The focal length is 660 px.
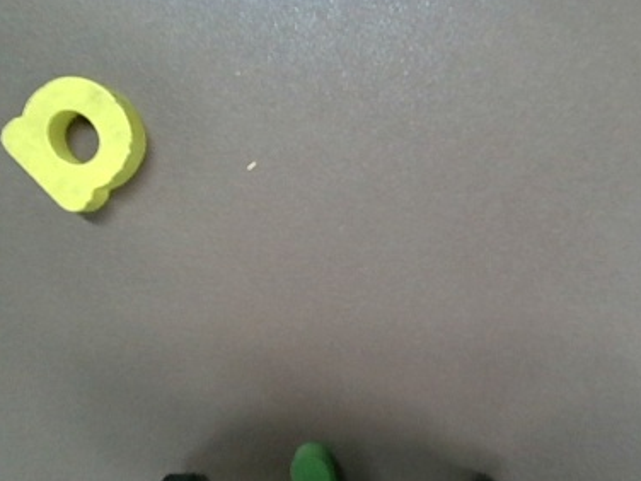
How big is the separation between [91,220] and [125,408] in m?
0.04

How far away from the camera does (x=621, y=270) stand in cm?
13.9

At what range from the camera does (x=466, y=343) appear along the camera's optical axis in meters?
0.14

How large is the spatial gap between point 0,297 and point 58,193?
3.1cm

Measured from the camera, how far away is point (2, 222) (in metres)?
0.16

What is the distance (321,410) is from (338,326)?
0.065 feet

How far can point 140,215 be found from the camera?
0.15m

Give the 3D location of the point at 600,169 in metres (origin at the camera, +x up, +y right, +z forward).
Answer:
(0.015, 0.061, 0.139)

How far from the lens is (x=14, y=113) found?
155 mm

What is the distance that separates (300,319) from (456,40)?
0.230ft

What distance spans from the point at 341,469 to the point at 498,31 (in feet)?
0.34

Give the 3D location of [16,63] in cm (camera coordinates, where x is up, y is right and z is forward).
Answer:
(3.9, -6.7, 15.5)

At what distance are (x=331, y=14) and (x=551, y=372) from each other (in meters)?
0.09

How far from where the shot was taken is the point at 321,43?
14.6 cm

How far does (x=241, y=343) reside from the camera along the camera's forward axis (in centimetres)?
15.1

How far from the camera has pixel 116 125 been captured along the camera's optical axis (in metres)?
0.14

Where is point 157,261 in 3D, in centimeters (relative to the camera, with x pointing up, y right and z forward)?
(-0.5, -3.6, 15.3)

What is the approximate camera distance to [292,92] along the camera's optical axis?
147mm
